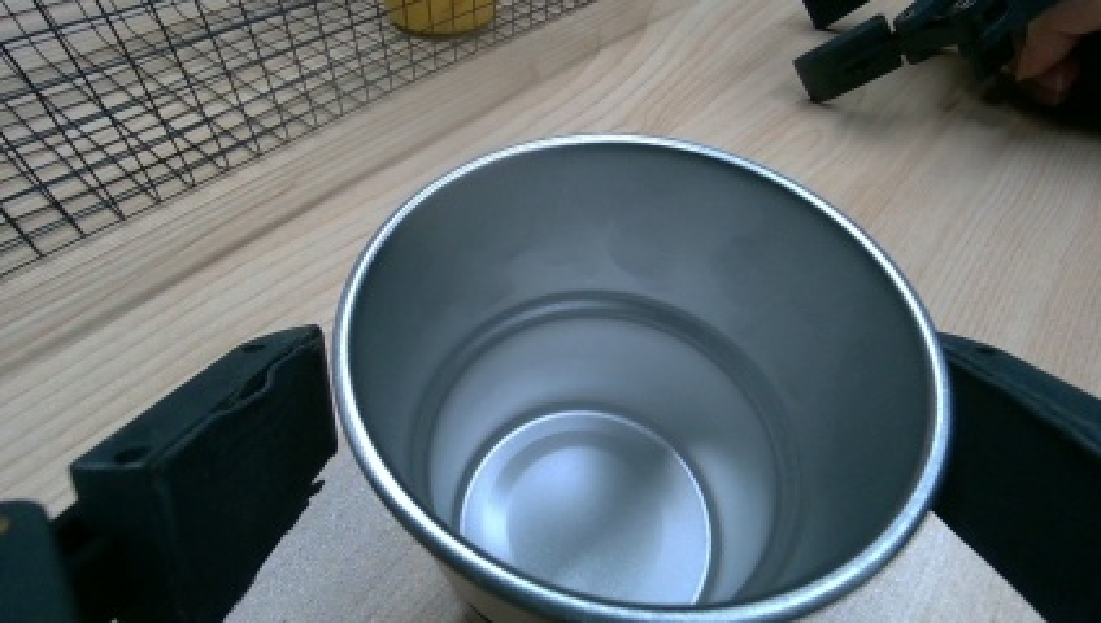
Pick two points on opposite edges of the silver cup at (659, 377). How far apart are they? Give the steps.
Physical size ≈ 6.9 cm
Edge pixels: (336, 381), (943, 375)
Size in pixels = √((943 - 336)² + (381 - 375)²) = 607 px
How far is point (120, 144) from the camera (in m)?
0.227
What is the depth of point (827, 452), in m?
0.095
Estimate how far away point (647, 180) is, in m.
0.104
